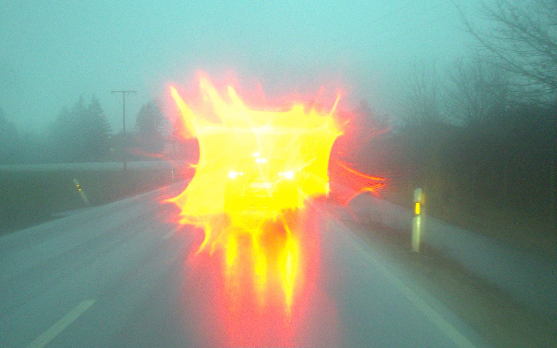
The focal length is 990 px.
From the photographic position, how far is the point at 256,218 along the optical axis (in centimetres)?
2248

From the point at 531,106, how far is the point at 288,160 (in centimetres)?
1007

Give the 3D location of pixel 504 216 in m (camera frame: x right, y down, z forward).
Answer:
(6.57, 1.31, 28.63)

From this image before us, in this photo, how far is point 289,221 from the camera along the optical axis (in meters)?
22.6

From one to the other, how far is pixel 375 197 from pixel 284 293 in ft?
21.3

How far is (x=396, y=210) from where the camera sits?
54.1 ft

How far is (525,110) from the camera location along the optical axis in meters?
29.2

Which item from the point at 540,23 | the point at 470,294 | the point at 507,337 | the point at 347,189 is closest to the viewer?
the point at 507,337

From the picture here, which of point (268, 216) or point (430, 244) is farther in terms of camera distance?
point (268, 216)

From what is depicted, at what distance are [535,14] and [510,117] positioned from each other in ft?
17.0

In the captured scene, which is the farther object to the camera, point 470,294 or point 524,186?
point 524,186

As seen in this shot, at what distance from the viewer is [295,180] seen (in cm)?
2254

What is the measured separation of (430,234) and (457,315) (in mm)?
6700

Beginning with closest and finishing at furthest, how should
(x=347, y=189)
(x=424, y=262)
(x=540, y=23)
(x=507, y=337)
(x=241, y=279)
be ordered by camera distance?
(x=507, y=337), (x=424, y=262), (x=241, y=279), (x=540, y=23), (x=347, y=189)

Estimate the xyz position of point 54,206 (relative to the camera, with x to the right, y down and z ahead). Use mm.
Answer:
(-7597, 1243, 34044)

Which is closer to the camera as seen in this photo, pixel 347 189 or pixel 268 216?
pixel 268 216

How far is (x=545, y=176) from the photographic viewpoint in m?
28.8

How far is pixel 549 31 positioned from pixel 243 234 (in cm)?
1616

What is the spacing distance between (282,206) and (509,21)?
1292cm

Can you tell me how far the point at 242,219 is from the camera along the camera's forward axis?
22.5 meters

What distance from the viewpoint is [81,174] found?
115ft

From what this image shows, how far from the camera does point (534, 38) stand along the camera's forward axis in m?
33.4

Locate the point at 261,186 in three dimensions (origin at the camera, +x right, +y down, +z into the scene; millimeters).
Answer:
(-336, 364, 22496)
